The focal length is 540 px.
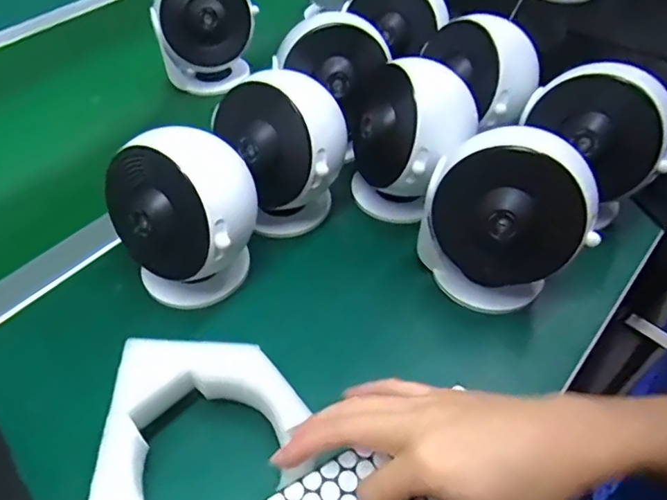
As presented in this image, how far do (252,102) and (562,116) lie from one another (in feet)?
0.780

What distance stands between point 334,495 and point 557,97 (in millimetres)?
333

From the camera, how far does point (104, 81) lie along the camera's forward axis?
0.608m

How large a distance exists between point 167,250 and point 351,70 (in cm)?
22.4

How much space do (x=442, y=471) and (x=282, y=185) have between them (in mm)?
252

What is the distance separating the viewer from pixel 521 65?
47.0 cm

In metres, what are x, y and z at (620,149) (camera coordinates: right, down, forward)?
(0.213, -0.075, 0.407)

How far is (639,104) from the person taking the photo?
390 mm

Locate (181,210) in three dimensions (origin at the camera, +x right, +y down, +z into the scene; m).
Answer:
(-0.101, -0.026, 0.351)

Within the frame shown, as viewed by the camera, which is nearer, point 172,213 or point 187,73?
point 172,213

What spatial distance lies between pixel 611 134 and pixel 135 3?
0.497 m

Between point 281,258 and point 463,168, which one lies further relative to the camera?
point 281,258

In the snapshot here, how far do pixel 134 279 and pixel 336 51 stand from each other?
25.8cm

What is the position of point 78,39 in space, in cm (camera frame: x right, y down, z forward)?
(-27.6, -22.7, 57.1)

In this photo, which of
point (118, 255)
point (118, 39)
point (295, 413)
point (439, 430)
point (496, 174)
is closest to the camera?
point (439, 430)

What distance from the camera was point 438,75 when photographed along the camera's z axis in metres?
0.423

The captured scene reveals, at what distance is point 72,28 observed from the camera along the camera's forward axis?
0.564 meters

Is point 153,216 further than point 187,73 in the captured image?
No

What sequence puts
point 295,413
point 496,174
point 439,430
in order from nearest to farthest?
point 439,430 < point 295,413 < point 496,174

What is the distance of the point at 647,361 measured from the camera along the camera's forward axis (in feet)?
2.278

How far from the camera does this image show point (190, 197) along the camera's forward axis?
34.2cm

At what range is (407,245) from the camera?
1.458 ft

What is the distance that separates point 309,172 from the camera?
0.402 meters
